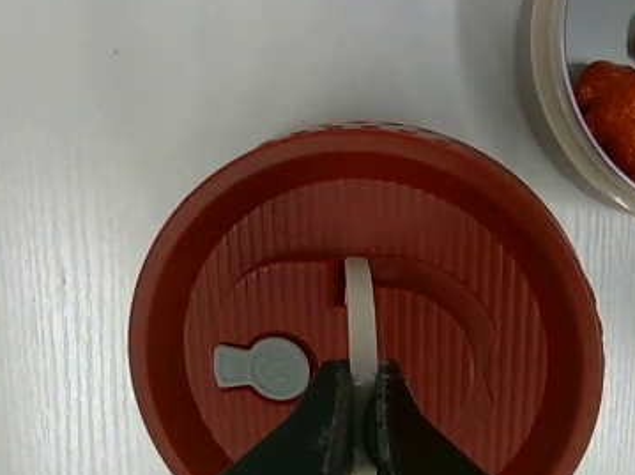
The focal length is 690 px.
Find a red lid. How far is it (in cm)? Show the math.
Location: (489, 324)
Edge pixels: (133, 299), (601, 324)
Span in pixels = √((601 - 133)² + (324 - 299)²) = 469 px
Real span ≈ 10.6 cm
Distance = focal length · real span / span in pixels = 690 · 10.6 / 469 = 15.6 cm
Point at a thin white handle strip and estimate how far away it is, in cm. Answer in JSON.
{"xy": [358, 288], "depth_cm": 15.2}
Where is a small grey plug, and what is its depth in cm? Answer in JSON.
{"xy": [262, 369], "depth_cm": 16.1}
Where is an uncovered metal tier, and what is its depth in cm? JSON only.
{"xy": [559, 112], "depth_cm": 19.7}
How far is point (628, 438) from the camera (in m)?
0.263
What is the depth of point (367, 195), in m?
0.159
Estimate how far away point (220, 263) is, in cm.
16.2
